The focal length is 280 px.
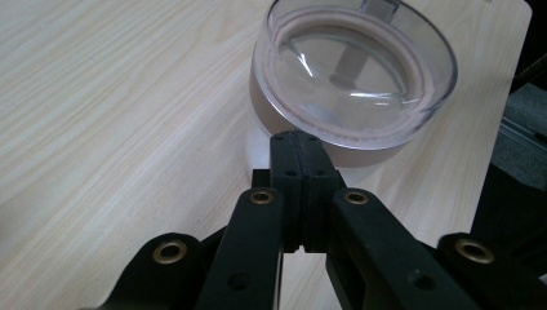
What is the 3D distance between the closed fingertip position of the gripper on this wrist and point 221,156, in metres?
0.093

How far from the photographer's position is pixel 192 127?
0.662 feet

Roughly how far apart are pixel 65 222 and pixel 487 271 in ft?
0.647

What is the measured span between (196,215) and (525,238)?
1.024 ft

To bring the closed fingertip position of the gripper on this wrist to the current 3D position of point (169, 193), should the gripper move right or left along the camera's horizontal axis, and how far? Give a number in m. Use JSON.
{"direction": "left", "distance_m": 0.076}

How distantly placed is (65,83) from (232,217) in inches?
8.28

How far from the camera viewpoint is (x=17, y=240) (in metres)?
0.156

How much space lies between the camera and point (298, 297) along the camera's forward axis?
16.0 cm

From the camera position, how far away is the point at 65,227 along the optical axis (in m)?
0.161

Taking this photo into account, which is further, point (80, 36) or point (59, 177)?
point (80, 36)

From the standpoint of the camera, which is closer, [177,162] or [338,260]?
[338,260]

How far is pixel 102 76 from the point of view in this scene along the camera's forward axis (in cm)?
21.2

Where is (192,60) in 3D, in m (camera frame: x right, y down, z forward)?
(-0.067, -0.079, 0.231)

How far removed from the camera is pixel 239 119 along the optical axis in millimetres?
210

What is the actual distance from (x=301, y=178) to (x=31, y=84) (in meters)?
0.226

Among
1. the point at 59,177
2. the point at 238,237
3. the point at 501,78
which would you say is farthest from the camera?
the point at 501,78

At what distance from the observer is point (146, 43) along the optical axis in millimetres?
233

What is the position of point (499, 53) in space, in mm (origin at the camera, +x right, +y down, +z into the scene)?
(235, -105, 288)

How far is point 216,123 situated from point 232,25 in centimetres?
10.7

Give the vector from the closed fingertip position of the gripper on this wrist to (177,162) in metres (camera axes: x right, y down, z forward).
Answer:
(-0.074, -0.003, 0.075)

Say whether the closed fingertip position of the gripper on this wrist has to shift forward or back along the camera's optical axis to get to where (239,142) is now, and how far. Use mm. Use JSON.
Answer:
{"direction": "forward", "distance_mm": 87}

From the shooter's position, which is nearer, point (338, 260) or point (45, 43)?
point (338, 260)

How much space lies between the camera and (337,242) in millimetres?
76

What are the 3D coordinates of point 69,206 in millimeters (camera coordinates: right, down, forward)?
(-123, 30, 167)

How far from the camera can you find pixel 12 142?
0.592ft

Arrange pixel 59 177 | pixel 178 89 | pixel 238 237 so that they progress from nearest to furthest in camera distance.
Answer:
pixel 238 237 → pixel 59 177 → pixel 178 89

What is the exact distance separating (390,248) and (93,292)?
0.528ft
